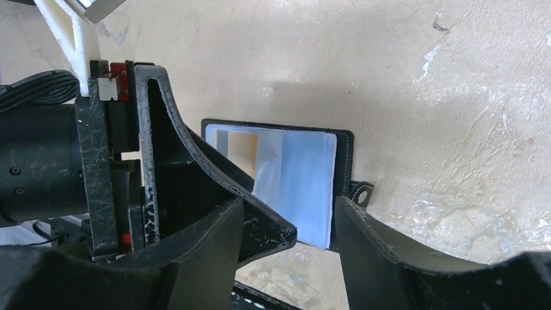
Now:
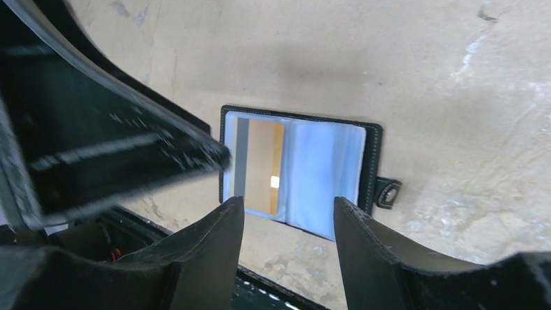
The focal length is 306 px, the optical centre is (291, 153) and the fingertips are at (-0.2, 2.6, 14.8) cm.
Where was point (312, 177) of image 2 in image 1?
[290, 184]
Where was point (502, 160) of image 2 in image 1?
[464, 159]
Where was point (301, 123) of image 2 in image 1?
[276, 133]
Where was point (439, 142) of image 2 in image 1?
[406, 144]
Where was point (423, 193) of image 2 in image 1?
[395, 194]
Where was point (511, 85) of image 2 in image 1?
[466, 89]
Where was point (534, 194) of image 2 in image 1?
[494, 190]
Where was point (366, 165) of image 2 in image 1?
[340, 170]
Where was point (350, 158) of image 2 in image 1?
[324, 164]
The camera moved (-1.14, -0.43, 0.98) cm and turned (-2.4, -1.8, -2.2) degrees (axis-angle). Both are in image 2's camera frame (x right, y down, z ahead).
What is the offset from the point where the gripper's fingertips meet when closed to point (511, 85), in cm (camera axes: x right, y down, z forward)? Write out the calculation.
In image 1: (466, 89)
Lens distortion: small
With the camera's turn undone = (466, 89) rotated by (2.4, 1.8, 2.2) degrees = (483, 81)
Shift in x = 483 - 511 = -28 px
Pixels from centre = 483 - 291 = 192 px
Depth = (focal length * move right - pixels from centre * move ahead) / shift = (306 * (-1.14) - 192 * 0.98) / (-28) = (-348.84 - 188.16) / (-28) = -537 / (-28) = 19.2 cm
Right of the camera ≈ 14.1 cm
Down from the camera ≈ -4.3 cm
Offset = (right, down, depth) - fingertips = (14.1, -4.3, 19.2) - (-0.2, 2.6, 14.8) = (14.3, -6.9, 4.4) cm
Between the fingers? no
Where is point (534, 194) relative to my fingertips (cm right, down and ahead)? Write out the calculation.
In image 1: (494, 190)
Lens distortion: small
With the camera's turn undone = (494, 190) rotated by (2.4, 1.8, 2.2) degrees = (506, 186)
Shift in x = 506 - 534 = -28 px
Pixels from centre = 506 - 291 = 215 px
Depth = (focal length * move right - pixels from centre * move ahead) / shift = (306 * (-1.14) - 215 * 0.98) / (-28) = (-348.84 - 210.7) / (-28) = -559.54 / (-28) = 20.0 cm
Right of the camera ≈ 16.2 cm
Down from the camera ≈ 2.8 cm
Offset = (right, down, depth) - fingertips = (16.2, 2.8, 20.0) - (-0.2, 2.6, 14.8) = (16.4, 0.2, 5.2) cm
Between the fingers? no
